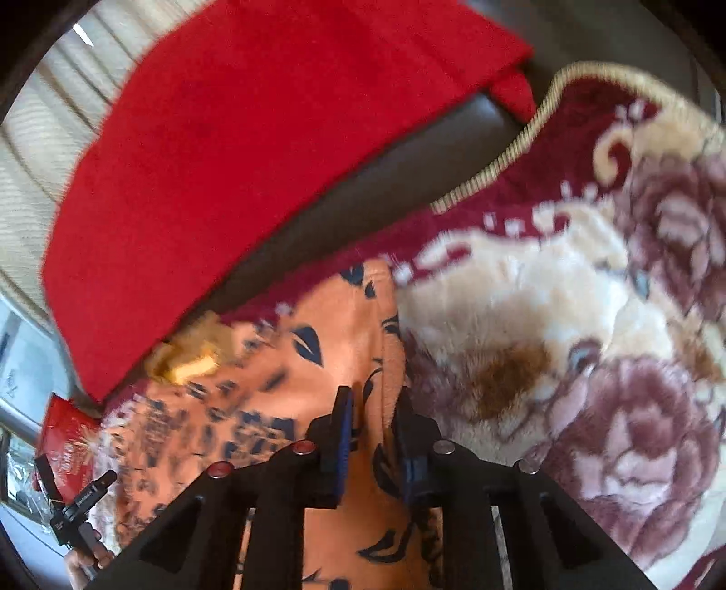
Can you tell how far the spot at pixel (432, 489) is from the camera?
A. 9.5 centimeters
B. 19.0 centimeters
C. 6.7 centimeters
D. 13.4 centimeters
C
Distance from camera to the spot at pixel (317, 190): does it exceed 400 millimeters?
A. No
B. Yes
A
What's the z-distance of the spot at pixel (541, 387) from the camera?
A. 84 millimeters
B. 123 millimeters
B
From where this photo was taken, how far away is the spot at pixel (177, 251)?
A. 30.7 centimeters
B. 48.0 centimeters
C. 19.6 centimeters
A
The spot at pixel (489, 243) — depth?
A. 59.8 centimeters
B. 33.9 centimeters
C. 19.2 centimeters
C
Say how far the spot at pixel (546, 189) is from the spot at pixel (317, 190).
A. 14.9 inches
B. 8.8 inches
B
